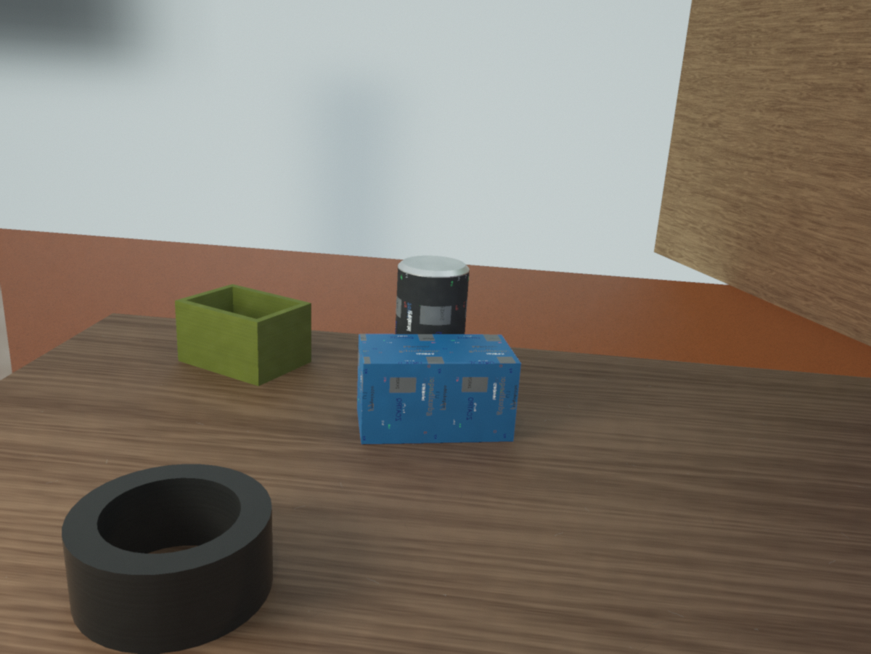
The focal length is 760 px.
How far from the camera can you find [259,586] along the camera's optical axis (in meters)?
0.42

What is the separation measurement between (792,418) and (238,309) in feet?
1.83

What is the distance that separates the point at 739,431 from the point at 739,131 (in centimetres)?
470.0

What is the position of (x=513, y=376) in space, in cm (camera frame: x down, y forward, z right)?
(4.0, 61.3, 6.3)

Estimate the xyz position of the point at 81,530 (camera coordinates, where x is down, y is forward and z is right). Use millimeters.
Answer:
(108, 403, -188)

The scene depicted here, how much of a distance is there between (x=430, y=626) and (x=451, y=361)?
23.1 cm

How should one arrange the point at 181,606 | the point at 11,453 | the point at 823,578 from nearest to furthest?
the point at 181,606 → the point at 823,578 → the point at 11,453

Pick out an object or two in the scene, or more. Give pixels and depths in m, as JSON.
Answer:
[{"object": "bin", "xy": [242, 336], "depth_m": 0.706}, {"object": "box", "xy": [436, 389], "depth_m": 0.607}]

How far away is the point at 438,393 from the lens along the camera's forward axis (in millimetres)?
609

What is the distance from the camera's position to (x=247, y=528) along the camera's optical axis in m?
0.41

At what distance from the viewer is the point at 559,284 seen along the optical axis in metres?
4.79

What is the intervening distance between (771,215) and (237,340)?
455.2 cm

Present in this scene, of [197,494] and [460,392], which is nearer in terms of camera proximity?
[197,494]

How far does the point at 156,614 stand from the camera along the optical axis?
0.38m

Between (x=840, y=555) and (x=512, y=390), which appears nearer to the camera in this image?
(x=840, y=555)

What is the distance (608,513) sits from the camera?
1.763 ft

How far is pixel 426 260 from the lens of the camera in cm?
70.5

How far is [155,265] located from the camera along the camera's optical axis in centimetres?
468.0
